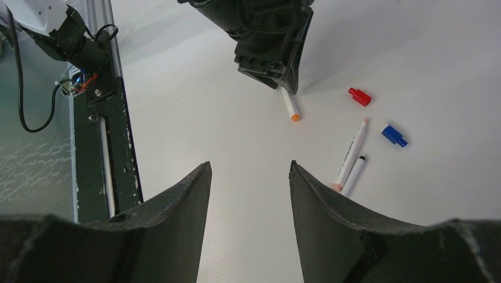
<question>Pulling the red cap near (360, 96) toward the side edge of the photo it's farthest from: right or left? Format: JSON</question>
<answer>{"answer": "left"}</answer>
<question>If someone blew on the red cap near (360, 96) from the side facing the middle of the photo, which way would it drift in the image, left or right? Format: JSON</question>
<answer>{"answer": "right"}</answer>
